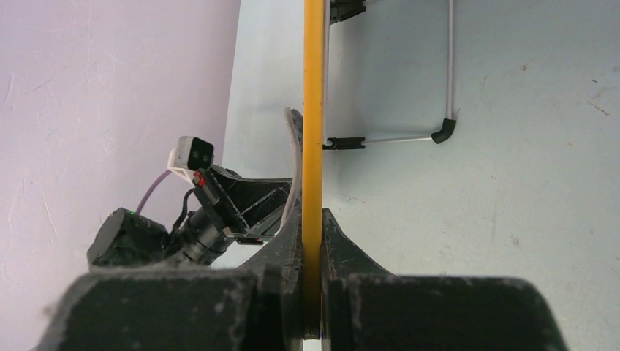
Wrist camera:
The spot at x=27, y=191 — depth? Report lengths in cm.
That's 53.1 cm.
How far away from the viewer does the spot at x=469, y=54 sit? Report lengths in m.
It's roughly 0.271 m from the lens.
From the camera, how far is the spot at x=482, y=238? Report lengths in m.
The camera is 0.261 m from the spot at x=482, y=238.
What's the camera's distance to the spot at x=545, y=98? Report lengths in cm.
Looks like 22.9 cm.
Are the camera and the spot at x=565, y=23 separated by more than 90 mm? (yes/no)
Yes.
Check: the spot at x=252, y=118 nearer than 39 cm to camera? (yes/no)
No.
